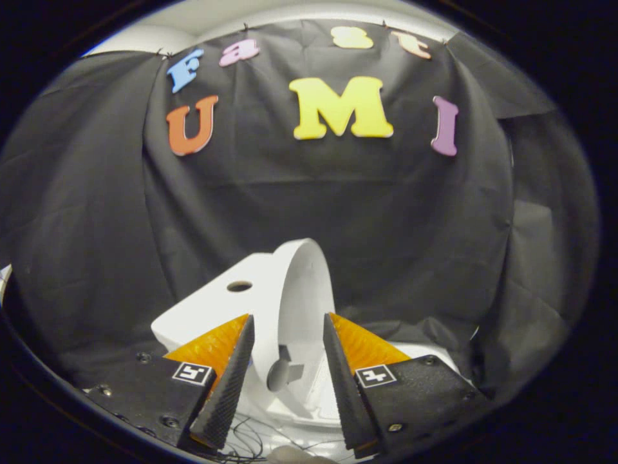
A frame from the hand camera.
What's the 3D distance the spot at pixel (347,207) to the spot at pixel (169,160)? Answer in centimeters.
About 92.0 centimeters apart.
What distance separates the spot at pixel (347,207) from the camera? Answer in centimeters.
It's about 87.2 centimeters away.
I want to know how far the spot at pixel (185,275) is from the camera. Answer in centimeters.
Roughly 100.8 centimeters from the viewpoint.
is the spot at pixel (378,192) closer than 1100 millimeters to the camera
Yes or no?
yes
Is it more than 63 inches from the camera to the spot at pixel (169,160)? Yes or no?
no
